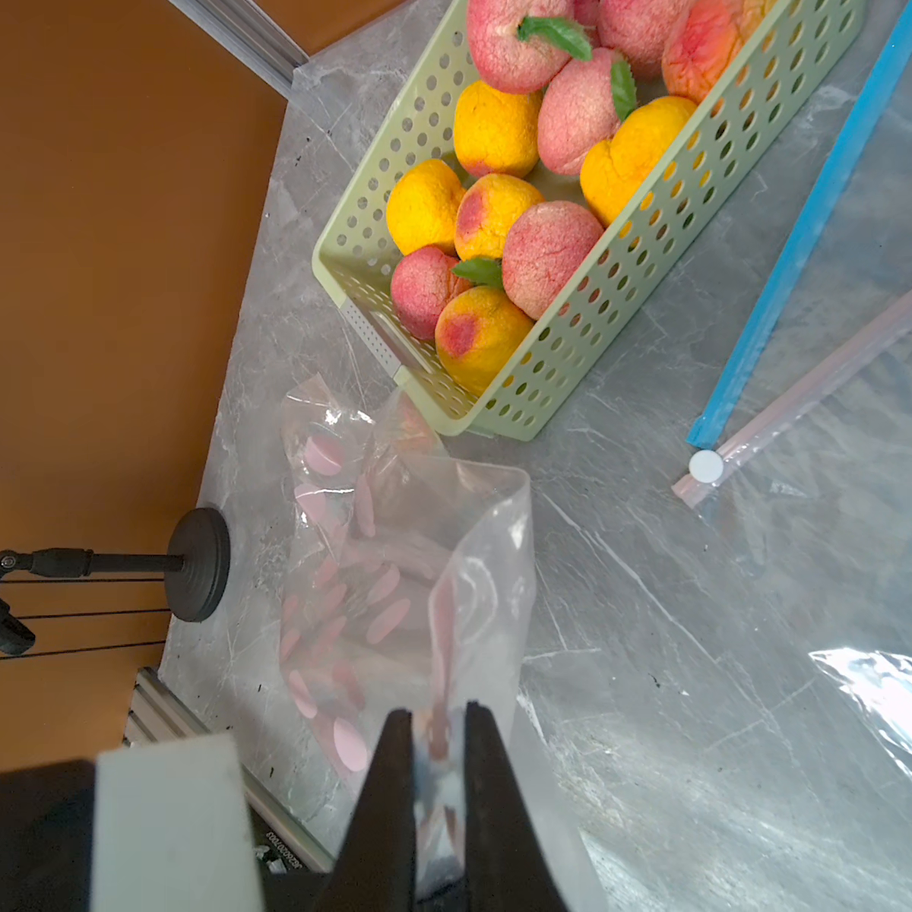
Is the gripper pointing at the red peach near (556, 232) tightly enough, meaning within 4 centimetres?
no

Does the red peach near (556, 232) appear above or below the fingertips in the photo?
above

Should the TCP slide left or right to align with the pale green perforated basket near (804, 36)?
right

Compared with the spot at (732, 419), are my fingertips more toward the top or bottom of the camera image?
bottom

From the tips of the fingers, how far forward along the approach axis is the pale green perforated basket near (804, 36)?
8.9 inches

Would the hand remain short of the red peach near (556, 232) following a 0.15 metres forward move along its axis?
yes

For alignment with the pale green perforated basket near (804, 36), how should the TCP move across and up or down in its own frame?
right by 6.4 inches, up by 5.5 inches

